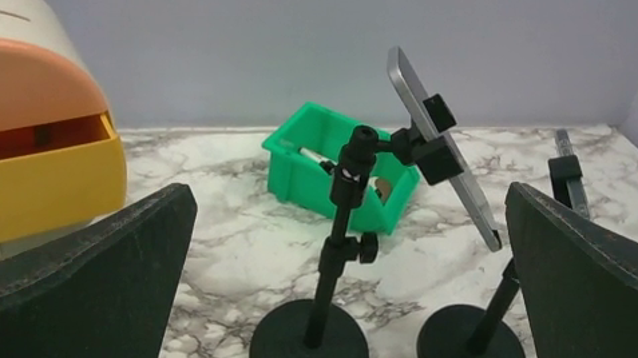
Query: I need to line up with the low round stand at pixel (471, 357). How far sideways?
Result: 103 millimeters right.
Query: Work out how far the low round stand at pixel (471, 357) is from the camera's viewpoint.
Result: Somewhere near 514 millimeters.
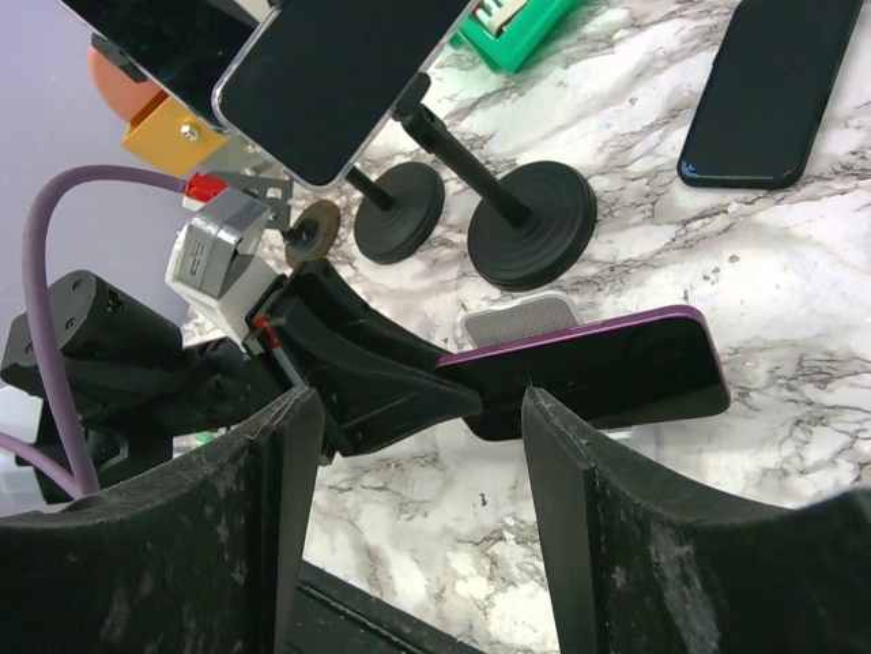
Query: I need to line up with the dark phone at pixel (183, 41). How far sideways?
Result: 148 millimeters left.
Query: Work out how far the dark phone at pixel (183, 41) is from the camera's viewpoint.
Result: Somewhere near 318 millimeters.
